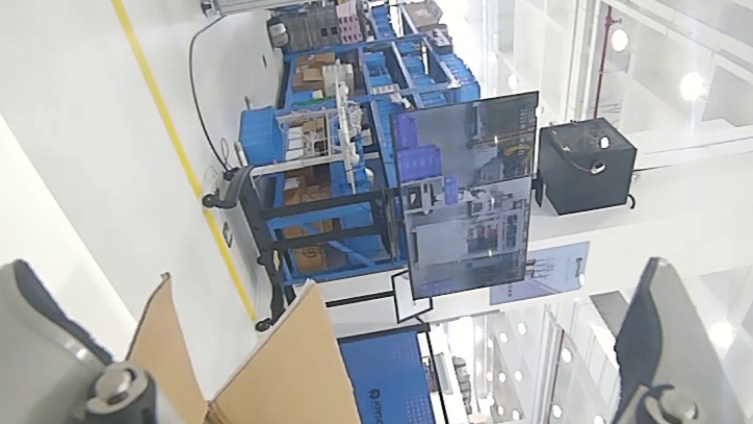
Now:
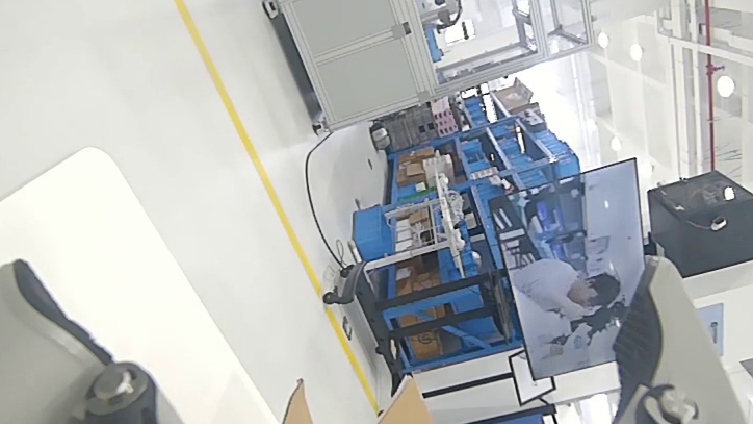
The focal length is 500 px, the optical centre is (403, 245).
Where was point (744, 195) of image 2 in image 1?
[623, 144]
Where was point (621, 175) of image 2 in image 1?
[519, 108]
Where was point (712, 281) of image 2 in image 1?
[584, 221]
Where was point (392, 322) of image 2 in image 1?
[277, 232]
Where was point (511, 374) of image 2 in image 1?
[392, 292]
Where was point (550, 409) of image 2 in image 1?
[424, 328]
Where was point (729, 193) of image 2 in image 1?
[609, 141]
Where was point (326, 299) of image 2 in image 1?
[205, 201]
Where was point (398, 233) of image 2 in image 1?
[290, 141]
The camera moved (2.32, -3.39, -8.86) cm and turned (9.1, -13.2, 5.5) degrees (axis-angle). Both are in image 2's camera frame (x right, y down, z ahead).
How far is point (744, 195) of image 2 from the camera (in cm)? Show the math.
Match in image 1: (623, 144)
Lens distortion: too large to triangulate
Estimated depth ≈ 354.9 cm
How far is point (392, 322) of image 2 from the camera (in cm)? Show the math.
Match in image 1: (277, 232)
Lens distortion: small
With the camera's turn undone = (277, 232) rotated by (-9.1, 13.2, -5.5) degrees = (397, 318)
Shift in x = 397 - 392 = 5 px, too small to triangulate
Estimated depth ≈ 364.3 cm
